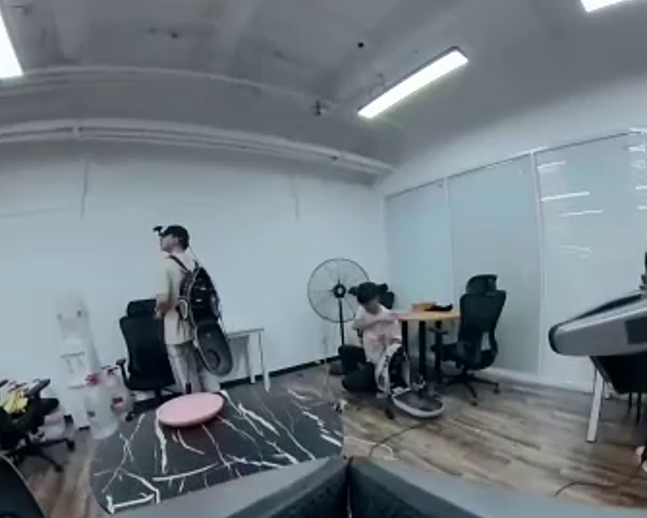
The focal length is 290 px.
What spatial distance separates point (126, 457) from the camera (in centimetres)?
63.9

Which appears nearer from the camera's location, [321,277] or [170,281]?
[170,281]

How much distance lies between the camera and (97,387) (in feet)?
6.71

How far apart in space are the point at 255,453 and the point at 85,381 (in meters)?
2.38

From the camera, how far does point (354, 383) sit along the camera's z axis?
8.451 feet

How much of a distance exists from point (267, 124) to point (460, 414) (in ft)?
12.69

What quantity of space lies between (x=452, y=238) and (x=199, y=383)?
120.31 inches

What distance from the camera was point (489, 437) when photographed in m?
1.57

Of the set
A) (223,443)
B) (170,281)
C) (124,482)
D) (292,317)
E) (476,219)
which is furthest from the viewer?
(292,317)

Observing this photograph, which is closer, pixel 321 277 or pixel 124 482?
pixel 124 482

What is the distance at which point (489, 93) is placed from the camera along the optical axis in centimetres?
282.3

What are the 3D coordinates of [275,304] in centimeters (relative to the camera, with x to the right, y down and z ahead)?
(-58.6, 53.6, 347.1)

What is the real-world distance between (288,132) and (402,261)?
229.9 centimetres

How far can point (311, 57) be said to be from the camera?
10.048 ft

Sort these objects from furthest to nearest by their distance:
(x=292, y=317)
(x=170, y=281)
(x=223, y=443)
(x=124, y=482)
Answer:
(x=292, y=317) → (x=170, y=281) → (x=223, y=443) → (x=124, y=482)

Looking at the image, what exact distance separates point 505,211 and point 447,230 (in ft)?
2.45

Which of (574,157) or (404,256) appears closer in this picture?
(574,157)

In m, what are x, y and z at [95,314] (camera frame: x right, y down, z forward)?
(-2.269, 0.451, 2.491)

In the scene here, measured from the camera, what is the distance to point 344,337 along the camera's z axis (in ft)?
11.71

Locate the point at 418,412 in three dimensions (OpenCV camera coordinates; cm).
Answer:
(73.9, 118.5, 199.0)

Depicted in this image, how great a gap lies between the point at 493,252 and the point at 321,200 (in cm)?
223.1

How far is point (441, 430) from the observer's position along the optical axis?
177.9 cm

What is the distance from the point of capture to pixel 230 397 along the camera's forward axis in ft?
3.55
